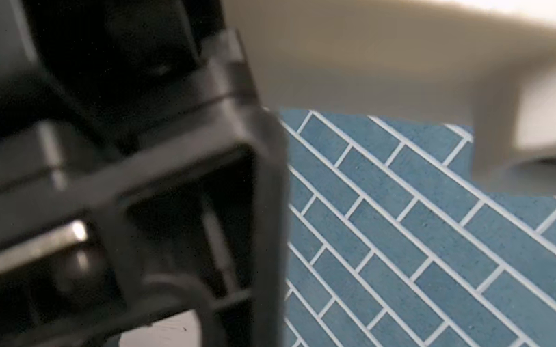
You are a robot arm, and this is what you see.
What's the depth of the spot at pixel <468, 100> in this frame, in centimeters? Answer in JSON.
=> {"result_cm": 10.1}
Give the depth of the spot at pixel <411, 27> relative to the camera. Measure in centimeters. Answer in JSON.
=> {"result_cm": 8.5}
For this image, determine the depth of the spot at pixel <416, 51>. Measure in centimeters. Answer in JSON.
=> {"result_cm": 9.0}
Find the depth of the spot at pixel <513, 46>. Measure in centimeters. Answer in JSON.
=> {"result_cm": 8.7}
